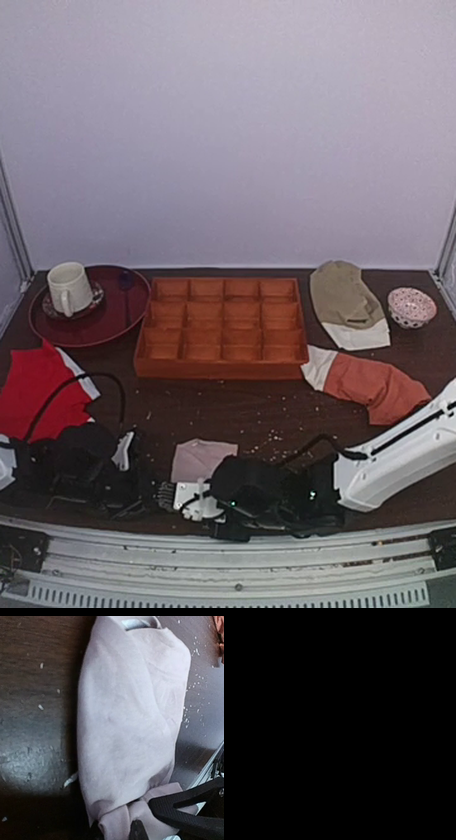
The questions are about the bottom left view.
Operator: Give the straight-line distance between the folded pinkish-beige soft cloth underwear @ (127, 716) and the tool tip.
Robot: The fingertips are 6.0 centimeters from the folded pinkish-beige soft cloth underwear @ (127, 716).
